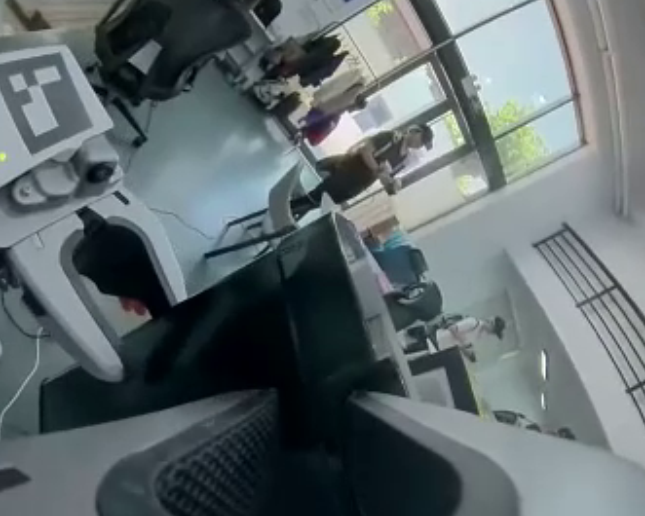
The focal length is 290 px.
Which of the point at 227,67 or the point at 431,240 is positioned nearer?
the point at 227,67

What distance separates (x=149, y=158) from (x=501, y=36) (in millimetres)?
4588

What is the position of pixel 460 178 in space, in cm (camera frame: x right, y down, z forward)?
(229.5, -131.0, 453.3)

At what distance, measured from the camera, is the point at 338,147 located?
14.070ft

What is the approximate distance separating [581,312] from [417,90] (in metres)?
3.973

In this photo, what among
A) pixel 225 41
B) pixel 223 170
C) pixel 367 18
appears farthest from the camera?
pixel 367 18

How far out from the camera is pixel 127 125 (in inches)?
61.80

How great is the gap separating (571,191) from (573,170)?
0.379 metres

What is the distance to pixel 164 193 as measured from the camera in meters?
1.714

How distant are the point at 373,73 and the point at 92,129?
14.166 ft

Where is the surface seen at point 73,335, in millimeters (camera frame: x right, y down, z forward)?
(-136, 44, 130)

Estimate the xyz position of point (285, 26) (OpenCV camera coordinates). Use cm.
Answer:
(-44.8, -291.0, 308.6)

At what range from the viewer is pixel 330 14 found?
9.854 ft

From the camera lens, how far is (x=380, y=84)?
3685 millimetres

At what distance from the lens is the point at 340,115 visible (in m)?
3.805

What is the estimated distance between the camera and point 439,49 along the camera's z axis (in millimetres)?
3320

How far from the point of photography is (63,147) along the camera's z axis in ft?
0.430

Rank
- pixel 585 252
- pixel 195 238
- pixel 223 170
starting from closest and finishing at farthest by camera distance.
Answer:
1. pixel 195 238
2. pixel 223 170
3. pixel 585 252

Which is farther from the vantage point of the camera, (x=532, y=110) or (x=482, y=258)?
(x=482, y=258)

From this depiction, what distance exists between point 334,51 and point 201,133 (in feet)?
7.140

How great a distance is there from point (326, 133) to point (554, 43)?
370.2 centimetres

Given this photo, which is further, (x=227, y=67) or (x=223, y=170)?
(x=227, y=67)

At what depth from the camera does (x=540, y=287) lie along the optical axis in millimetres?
4078
